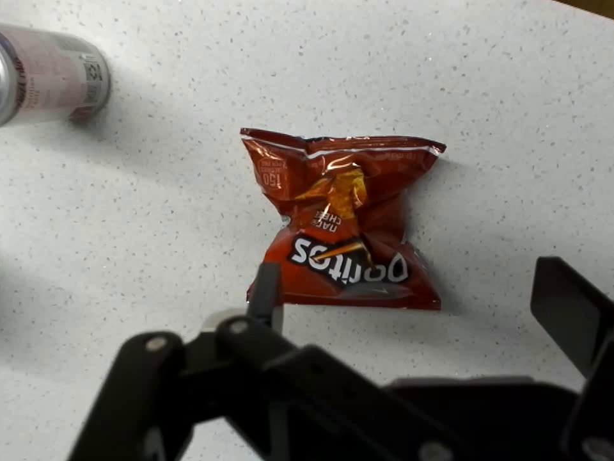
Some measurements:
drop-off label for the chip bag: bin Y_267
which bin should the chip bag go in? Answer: the chip bag should go in bin Y_267.
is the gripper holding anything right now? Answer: no, its fingers are open and there's nothing gripped between them.
Is the spot at pixel x=511, y=133 out past 50 cm from the camera? Answer: No
Is the distance from the camera to the spot at pixel x=322, y=174 smaller than the distance from the camera to the spot at pixel x=100, y=114? Answer: Yes
What's the distance to the spot at pixel x=137, y=26 from the camera position, in centimeters? Answer: 32.7 cm
Depth reading at the silver can seen at x=34, y=71, in centimeters? Answer: 25.8 cm
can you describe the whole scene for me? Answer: a small red bag of doritos lies on a white speckled surface, with its lettering upside down from this view. part of a pinkish and silver can shows in the upper left corner. black gripper parts cover much of the bottom of the photo.
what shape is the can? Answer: it's a cylinder, lying or seen from its side.
